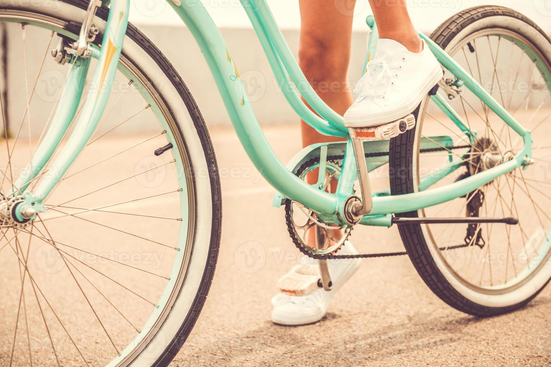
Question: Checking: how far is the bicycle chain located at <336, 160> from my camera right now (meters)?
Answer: 1.89

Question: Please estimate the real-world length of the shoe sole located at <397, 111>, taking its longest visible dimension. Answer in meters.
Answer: 0.23

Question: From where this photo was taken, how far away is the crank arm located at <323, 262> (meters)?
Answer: 1.97

